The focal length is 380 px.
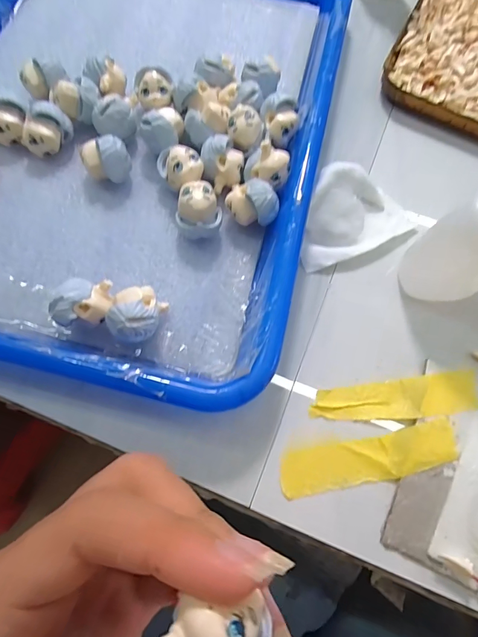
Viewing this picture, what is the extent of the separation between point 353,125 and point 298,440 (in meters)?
0.208

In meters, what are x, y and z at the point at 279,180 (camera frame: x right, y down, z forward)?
(0.021, -0.074, 0.203)

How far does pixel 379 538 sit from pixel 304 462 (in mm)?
45

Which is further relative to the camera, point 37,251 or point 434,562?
point 37,251

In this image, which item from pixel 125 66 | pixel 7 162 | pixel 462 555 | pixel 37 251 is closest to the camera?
pixel 462 555

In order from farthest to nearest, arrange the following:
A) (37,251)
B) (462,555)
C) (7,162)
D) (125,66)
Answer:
(125,66), (7,162), (37,251), (462,555)

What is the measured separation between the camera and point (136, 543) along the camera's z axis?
0.280 feet

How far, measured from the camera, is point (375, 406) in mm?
189

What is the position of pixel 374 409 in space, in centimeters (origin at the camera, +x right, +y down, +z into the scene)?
(6.7, 4.5, 18.9)

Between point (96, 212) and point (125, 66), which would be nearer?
point (96, 212)

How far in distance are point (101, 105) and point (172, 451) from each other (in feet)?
0.623

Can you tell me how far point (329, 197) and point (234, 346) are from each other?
4.02 inches

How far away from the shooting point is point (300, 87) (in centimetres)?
25.3

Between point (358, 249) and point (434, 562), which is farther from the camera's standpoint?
point (358, 249)

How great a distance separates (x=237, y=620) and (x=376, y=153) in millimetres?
257

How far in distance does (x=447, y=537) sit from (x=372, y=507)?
0.108ft

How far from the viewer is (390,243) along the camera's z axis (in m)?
0.218

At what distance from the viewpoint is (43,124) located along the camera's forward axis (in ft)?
0.687

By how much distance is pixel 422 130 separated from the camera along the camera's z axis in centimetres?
25.5

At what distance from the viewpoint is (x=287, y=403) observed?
188mm

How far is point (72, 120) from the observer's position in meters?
0.222

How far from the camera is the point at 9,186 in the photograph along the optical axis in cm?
21.5

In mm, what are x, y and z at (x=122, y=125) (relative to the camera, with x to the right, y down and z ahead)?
(-66, -109, 216)
